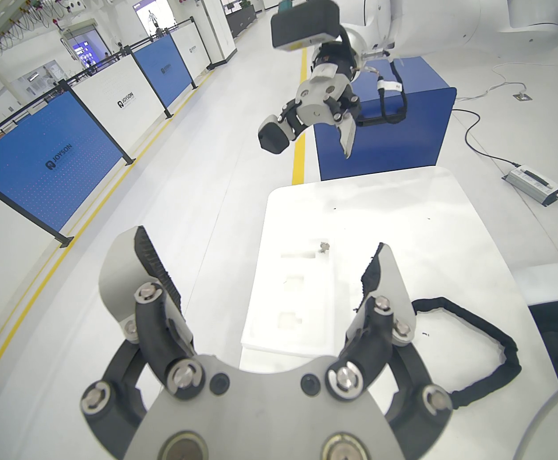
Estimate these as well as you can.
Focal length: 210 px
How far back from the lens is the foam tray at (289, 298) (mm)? Its depth is about 501 mm.
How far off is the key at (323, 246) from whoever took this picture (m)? About 0.556 m.
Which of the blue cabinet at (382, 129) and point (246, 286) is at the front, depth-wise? The blue cabinet at (382, 129), by the look of it.
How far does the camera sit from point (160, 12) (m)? Somewhere near 4.546 m.
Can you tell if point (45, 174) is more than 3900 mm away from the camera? No.
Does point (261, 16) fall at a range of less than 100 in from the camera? No.
